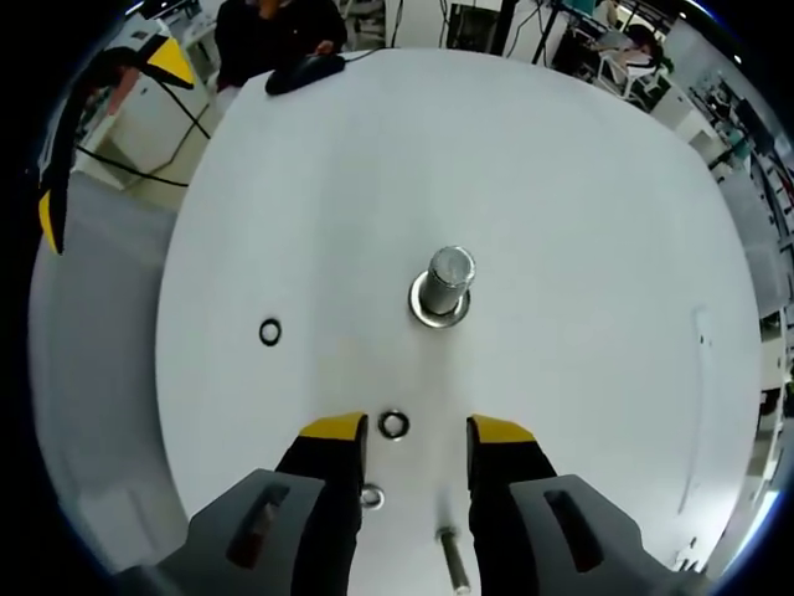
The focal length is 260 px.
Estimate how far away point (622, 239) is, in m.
0.18
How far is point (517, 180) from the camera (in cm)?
19.0
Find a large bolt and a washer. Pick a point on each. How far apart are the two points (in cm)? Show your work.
Large bolt: pixel (443, 286), depth ≈ 10.7 cm
Washer: pixel (393, 424), depth ≈ 14.7 cm
Difference in the image plane ≈ 8.2 cm
Depth difference = 14.7 − 10.7 = 4.0 cm
Distance = √(difference in the image plane² + depth difference²) = √(8.2² + 4.0²) = 9.1 cm
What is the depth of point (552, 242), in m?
0.18
